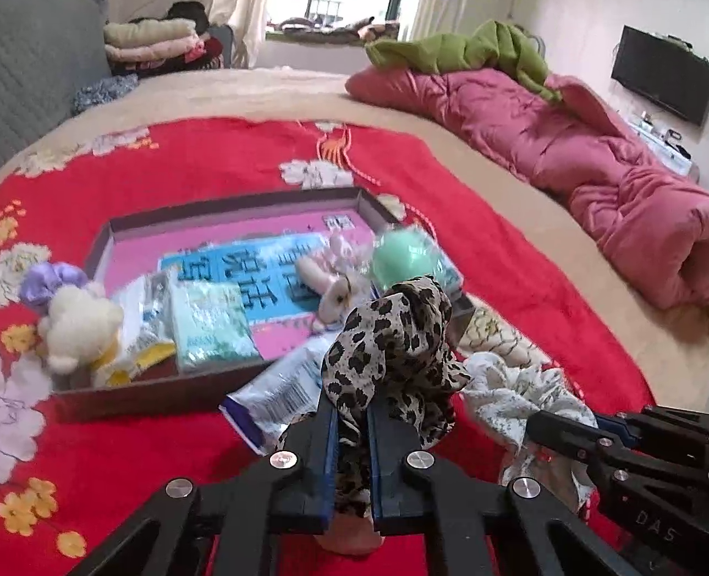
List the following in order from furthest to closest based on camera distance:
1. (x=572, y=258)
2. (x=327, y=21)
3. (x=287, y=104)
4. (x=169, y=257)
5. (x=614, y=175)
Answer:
1. (x=327, y=21)
2. (x=287, y=104)
3. (x=614, y=175)
4. (x=572, y=258)
5. (x=169, y=257)

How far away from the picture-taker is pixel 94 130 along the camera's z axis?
0.575 m

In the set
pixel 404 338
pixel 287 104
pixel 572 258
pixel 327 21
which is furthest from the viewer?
pixel 327 21

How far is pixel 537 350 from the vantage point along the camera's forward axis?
0.249m

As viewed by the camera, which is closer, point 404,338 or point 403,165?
point 404,338

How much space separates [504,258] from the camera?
1.253ft

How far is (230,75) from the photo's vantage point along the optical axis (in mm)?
1212

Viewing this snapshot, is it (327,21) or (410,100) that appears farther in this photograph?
(327,21)

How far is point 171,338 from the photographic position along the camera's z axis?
0.604ft

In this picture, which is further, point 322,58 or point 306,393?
point 322,58

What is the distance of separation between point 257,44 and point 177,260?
2466mm

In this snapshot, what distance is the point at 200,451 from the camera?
166 millimetres

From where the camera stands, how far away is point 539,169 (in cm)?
68.1

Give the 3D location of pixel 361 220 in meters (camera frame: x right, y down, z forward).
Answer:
(0.008, -0.078, 0.388)

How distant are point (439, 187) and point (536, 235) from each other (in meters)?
0.173

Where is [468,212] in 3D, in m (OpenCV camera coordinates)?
(0.163, -0.110, 0.459)

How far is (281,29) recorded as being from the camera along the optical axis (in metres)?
2.159

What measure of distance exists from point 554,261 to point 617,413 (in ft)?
1.136

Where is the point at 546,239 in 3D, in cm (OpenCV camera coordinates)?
(30.8, -8.1, 48.0)

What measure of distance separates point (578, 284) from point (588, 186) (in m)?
0.343

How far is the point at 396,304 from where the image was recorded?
0.397 feet

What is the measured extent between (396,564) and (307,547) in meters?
0.049

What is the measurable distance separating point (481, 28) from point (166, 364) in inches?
49.69
